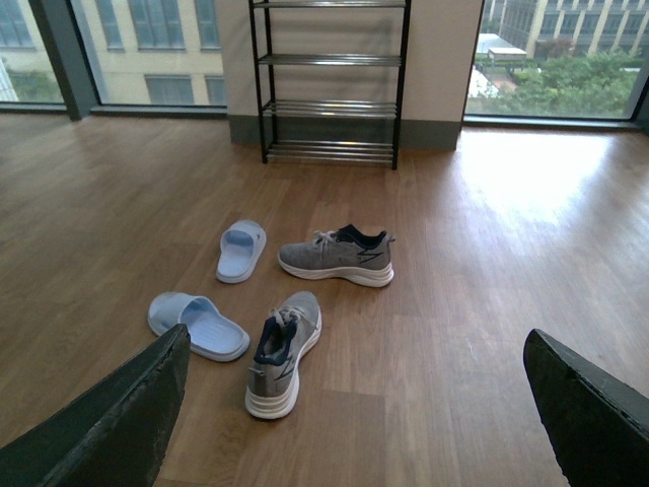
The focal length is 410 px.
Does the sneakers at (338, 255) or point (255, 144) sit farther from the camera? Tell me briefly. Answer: As for the sneakers at (338, 255) and point (255, 144), the farther away is point (255, 144).
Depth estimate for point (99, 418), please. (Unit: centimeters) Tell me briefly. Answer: Measured from the camera, point (99, 418) is 6.7 centimeters away.
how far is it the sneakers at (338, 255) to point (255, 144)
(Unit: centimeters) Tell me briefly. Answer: The vector from the sneakers at (338, 255) to point (255, 144) has a length of 98.1 centimeters.
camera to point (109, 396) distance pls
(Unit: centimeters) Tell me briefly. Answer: Along the camera's viewing axis, point (109, 396) is 7.2 centimeters out.
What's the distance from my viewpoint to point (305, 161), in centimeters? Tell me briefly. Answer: Relative to the camera, point (305, 161) sits at a depth of 153.7 centimeters.
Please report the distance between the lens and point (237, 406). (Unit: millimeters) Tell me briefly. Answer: From the lens, point (237, 406) is about 654 millimeters away.
